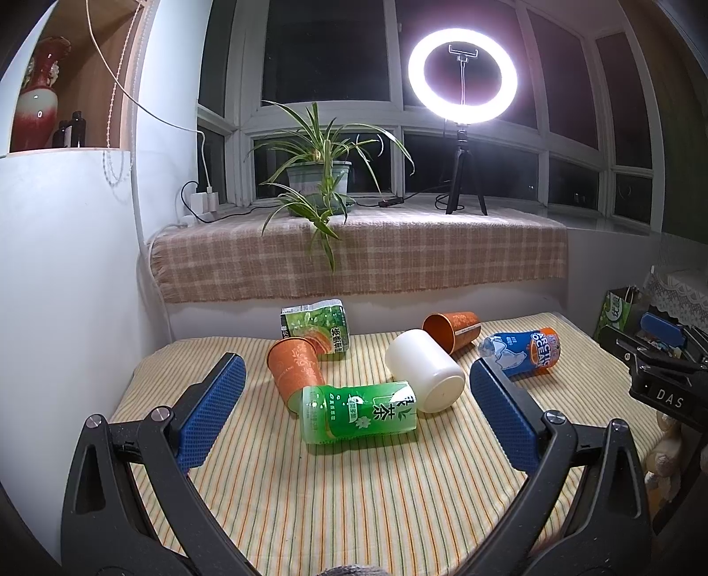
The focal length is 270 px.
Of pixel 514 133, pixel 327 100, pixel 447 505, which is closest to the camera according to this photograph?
pixel 447 505

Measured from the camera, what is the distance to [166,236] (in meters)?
0.441

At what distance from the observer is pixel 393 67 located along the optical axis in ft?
3.145

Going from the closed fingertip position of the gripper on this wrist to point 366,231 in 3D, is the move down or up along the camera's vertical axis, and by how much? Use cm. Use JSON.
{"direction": "up", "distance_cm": 11.9}

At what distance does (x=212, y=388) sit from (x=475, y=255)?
0.515 meters

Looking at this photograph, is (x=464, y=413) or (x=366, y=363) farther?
(x=366, y=363)

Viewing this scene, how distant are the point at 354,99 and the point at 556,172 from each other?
1.225 meters

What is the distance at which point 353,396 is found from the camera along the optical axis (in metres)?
0.256

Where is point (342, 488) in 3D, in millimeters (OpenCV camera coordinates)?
(-12, 201, 207)

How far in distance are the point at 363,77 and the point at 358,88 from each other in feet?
0.218

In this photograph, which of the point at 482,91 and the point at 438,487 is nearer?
the point at 438,487

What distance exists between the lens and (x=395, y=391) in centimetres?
26.5

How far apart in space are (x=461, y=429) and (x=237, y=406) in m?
0.284

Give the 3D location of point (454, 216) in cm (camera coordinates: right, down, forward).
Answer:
(21.0, -13.5, 53.7)

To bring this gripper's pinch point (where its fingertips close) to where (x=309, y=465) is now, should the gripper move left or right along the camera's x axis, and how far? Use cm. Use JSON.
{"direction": "left", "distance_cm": 4.6}

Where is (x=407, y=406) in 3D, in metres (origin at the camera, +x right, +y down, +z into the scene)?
(0.053, 0.127, 0.253)

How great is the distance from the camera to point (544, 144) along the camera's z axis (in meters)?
1.128

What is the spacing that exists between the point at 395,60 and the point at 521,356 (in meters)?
1.283

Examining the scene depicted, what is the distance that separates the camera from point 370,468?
0.756 feet

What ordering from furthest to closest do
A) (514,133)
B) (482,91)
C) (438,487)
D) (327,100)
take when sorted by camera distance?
(514,133) > (327,100) > (482,91) > (438,487)

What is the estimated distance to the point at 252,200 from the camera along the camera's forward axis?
110.4cm

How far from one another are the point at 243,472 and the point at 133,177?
1.767 ft

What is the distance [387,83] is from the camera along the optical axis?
1004 mm

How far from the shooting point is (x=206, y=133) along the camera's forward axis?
2.562ft

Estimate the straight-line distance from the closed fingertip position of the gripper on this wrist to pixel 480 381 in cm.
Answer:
6.2

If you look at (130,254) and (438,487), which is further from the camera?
(130,254)

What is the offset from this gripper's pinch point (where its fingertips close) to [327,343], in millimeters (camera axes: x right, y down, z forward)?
(-40, 57, 262)
